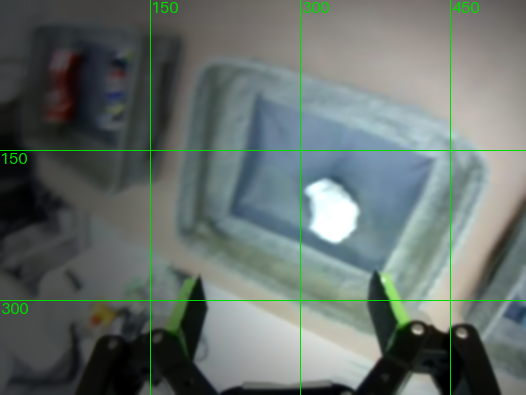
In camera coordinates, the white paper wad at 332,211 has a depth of 327 millimetres.
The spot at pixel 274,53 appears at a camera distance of 311 millimetres.
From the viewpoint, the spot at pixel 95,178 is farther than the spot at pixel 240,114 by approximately 55 millimetres.
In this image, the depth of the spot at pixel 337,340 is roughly 396 millimetres.
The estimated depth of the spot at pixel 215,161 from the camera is 359 millimetres.
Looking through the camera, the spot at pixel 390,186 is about 306 millimetres away.
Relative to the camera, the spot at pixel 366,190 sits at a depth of 317 millimetres.
